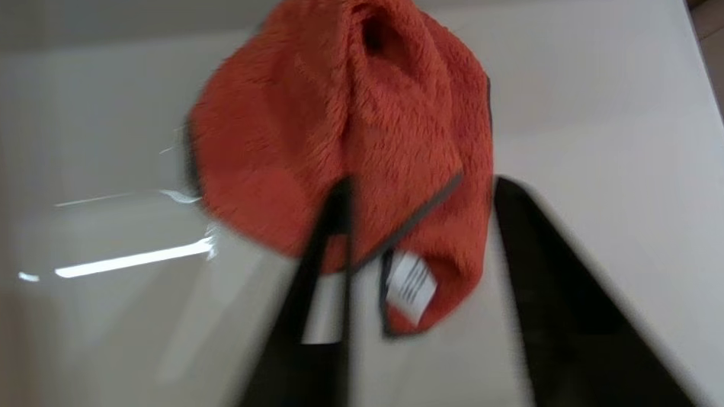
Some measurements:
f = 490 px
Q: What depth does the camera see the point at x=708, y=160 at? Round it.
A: 25 cm
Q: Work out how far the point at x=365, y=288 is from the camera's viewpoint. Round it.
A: 21 cm
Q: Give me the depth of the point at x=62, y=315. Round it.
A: 20 cm
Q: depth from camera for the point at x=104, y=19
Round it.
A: 22 cm
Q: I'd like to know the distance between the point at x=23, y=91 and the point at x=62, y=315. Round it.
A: 9 cm
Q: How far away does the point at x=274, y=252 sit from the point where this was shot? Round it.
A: 22 cm
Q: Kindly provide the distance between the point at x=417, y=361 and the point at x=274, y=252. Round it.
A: 8 cm
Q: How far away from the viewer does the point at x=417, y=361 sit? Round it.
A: 22 cm
